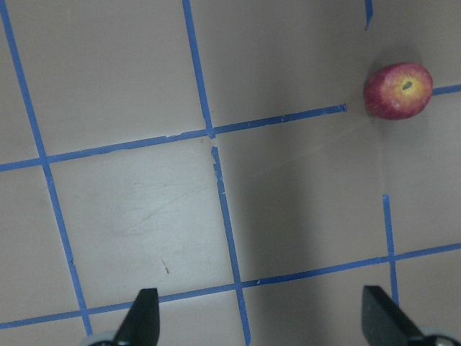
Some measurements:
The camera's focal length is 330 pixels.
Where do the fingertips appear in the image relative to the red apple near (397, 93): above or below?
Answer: In the image, the fingertips are below the red apple near (397, 93).
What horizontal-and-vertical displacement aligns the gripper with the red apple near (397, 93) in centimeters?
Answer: You'd go 18.9 cm right and 12.8 cm up.
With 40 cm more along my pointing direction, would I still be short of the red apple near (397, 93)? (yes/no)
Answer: no
